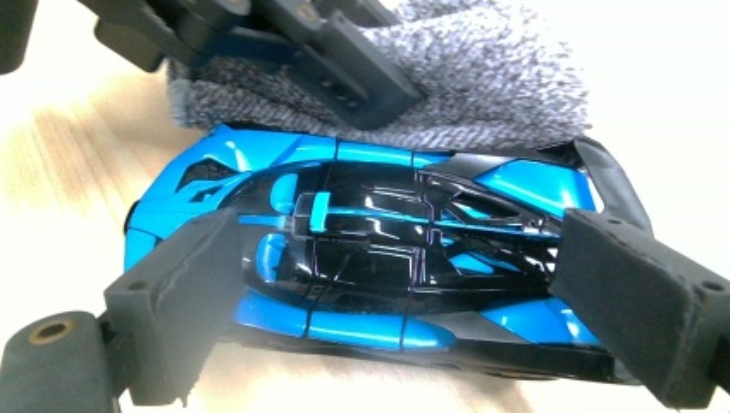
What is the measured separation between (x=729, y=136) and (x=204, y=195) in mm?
209

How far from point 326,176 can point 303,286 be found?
0.032 metres

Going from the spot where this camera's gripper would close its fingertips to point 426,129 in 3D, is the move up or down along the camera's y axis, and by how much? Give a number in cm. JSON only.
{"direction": "up", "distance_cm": 3.1}

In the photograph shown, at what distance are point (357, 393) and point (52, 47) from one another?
7.87 inches

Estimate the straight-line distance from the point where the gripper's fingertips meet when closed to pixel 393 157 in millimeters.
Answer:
22

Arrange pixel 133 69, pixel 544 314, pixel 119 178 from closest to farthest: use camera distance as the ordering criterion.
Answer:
pixel 544 314
pixel 119 178
pixel 133 69

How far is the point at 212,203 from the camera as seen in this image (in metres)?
0.111

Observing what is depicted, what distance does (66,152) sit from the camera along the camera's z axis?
5.68 inches

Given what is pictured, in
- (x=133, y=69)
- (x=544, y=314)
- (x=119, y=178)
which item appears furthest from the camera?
(x=133, y=69)

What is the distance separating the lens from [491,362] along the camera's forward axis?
0.090m

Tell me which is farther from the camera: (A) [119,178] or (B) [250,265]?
(A) [119,178]

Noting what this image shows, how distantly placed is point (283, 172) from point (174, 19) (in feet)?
0.157

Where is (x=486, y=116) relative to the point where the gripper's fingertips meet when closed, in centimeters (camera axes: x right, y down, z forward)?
(2.9, -3.5, 0.4)

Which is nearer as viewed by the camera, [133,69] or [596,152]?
[596,152]

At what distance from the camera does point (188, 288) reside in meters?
0.067

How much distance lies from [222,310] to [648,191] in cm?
15.6

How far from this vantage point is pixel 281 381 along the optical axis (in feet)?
0.360

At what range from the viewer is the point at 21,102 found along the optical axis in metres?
0.155

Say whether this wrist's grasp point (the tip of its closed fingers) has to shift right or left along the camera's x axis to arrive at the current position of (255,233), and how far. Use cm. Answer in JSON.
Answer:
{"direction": "left", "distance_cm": 3.9}

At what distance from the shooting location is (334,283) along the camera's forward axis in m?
0.094

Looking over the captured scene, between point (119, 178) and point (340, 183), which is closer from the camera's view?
point (340, 183)

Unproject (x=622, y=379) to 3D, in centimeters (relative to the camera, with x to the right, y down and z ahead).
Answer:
(5.5, 3.7, 7.9)

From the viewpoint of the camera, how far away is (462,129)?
0.119 meters

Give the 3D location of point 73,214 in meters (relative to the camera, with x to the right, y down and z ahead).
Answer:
(-0.104, 0.003, 0.132)

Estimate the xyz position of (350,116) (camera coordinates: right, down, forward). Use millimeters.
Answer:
(-4, -28, 118)

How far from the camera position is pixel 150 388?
63 millimetres

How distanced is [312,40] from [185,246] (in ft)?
0.208
